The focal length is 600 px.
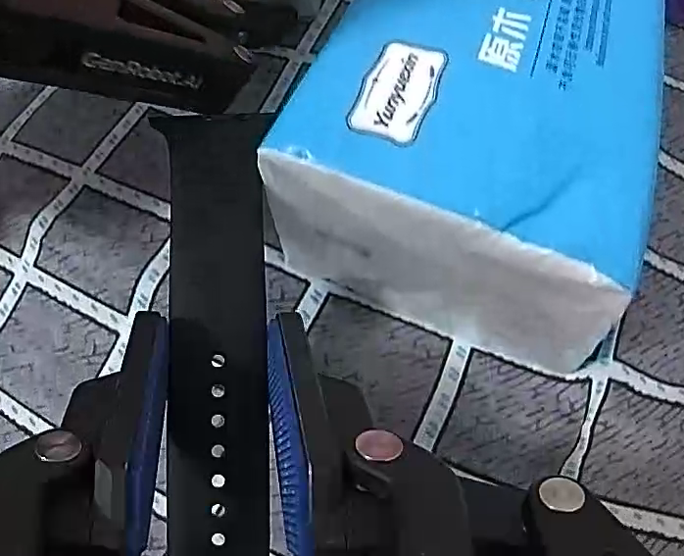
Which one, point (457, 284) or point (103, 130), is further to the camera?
point (103, 130)

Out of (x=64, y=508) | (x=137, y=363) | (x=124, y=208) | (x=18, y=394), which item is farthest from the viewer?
(x=124, y=208)

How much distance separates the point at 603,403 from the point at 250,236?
102 millimetres

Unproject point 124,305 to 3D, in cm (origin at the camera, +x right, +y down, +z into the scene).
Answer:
(-6.2, 0.9, 16.7)

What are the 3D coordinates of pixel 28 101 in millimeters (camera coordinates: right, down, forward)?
(-119, -66, 201)

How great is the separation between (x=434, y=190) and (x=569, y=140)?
0.109ft

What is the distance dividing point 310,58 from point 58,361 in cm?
13.6

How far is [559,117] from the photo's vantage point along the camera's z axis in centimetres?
12.4

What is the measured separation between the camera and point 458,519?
0.071 m

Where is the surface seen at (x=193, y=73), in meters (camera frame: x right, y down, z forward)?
(-0.037, -0.051, 0.142)

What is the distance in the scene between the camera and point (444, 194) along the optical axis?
0.119 meters

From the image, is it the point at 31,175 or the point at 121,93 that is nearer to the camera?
the point at 121,93

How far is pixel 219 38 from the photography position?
0.483 feet

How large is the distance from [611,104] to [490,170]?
37mm

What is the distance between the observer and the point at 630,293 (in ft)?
0.375

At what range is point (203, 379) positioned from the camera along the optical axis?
11.8cm

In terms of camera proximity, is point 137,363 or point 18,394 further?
point 18,394

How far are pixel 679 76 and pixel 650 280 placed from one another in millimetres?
92

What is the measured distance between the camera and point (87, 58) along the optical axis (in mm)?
119

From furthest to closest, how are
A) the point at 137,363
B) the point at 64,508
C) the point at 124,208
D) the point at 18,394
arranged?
the point at 124,208
the point at 18,394
the point at 137,363
the point at 64,508

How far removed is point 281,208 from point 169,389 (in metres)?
0.053

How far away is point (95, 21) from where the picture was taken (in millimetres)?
114

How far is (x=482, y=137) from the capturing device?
0.122m
